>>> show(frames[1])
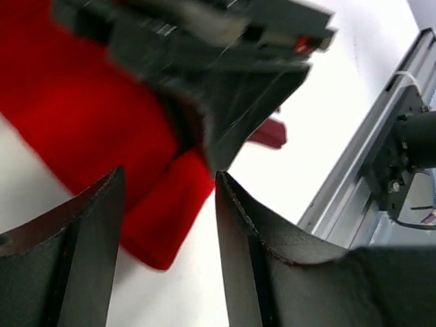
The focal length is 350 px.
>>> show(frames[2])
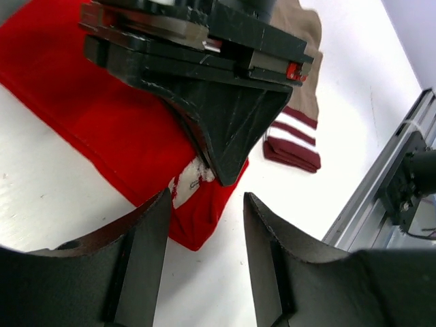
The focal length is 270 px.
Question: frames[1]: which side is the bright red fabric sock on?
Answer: left

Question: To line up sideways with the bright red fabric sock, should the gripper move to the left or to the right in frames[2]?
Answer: left

